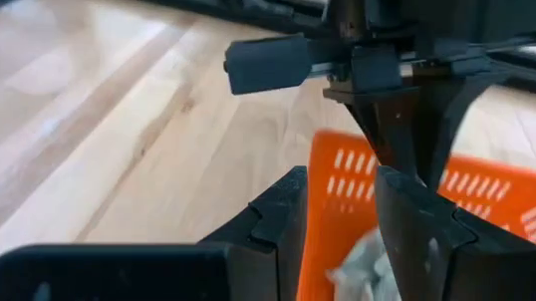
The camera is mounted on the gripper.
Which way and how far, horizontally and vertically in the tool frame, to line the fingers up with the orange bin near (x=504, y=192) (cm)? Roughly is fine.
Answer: 12 cm right, 6 cm down
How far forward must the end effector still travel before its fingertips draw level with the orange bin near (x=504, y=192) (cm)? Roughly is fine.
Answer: 9 cm
